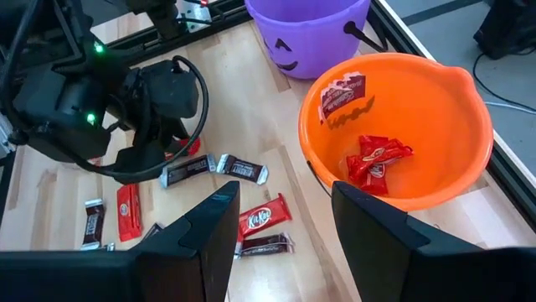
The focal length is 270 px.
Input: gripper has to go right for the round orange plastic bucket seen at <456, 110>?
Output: yes
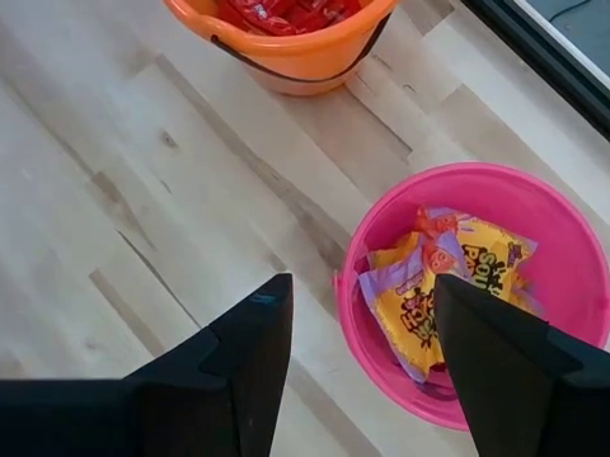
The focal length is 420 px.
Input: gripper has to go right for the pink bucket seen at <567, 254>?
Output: yes
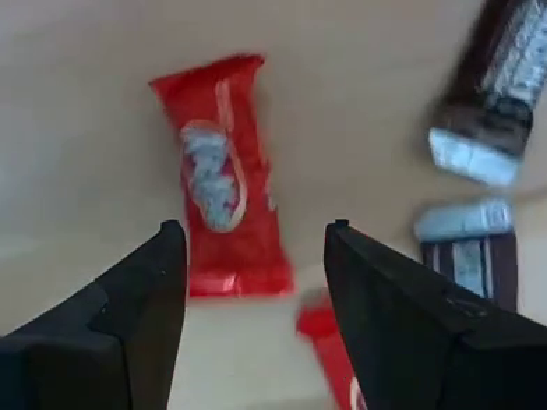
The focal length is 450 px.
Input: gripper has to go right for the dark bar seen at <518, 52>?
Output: yes
